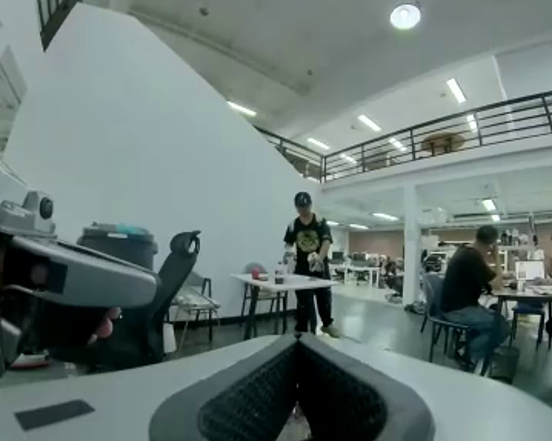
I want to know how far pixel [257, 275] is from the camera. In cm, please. 185.7 cm
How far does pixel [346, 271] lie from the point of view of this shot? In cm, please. 658.8 cm
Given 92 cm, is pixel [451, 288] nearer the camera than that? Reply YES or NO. NO
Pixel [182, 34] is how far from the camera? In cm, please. 441.1 cm
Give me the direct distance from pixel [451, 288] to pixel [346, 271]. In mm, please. 5105 mm
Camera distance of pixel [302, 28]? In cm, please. 427.4 cm
